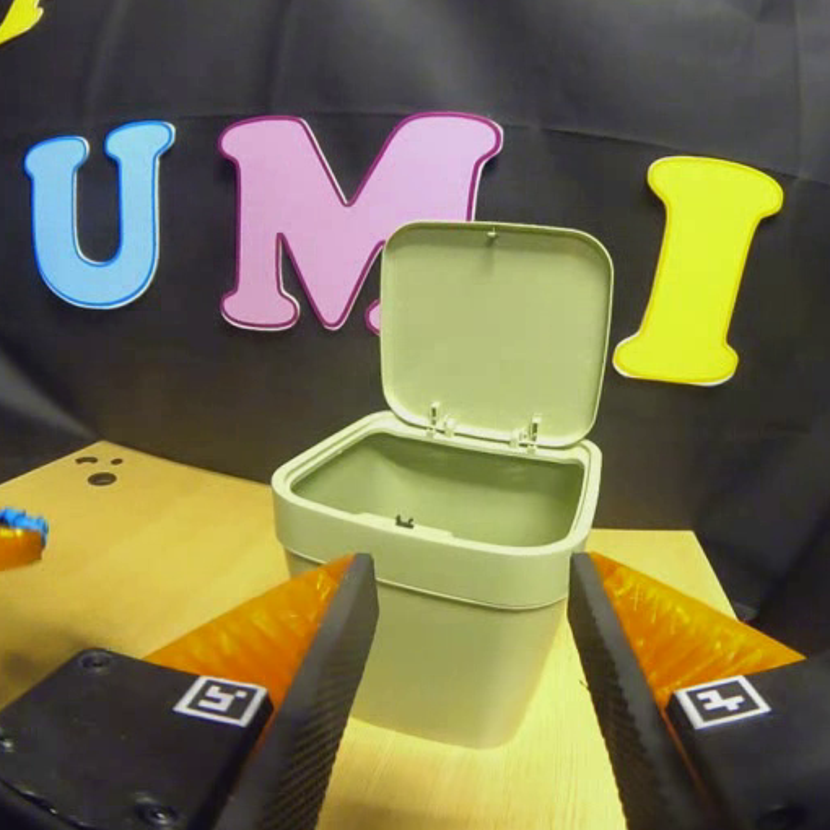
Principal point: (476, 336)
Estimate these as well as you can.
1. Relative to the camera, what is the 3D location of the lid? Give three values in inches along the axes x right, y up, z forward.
(0.5, 2.0, 16.8)
